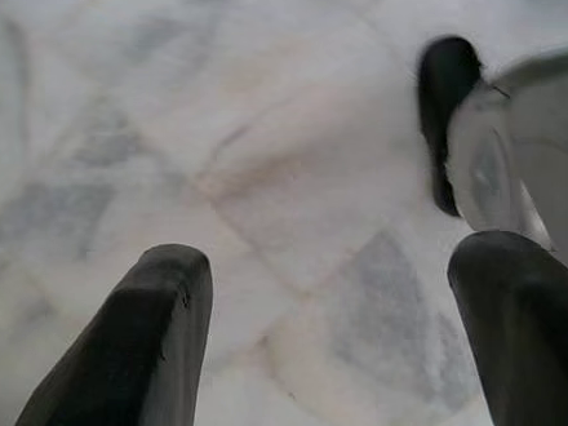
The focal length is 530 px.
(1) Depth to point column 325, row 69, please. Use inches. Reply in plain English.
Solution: Relative to the camera, point column 325, row 69 sits at a depth of 22.7 inches.
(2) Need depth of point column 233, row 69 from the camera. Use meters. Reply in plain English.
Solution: Point column 233, row 69 has a depth from the camera of 0.591 meters.
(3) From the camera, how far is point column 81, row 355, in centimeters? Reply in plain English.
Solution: Measured from the camera, point column 81, row 355 is 6.3 centimeters away.
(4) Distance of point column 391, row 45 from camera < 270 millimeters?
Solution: No
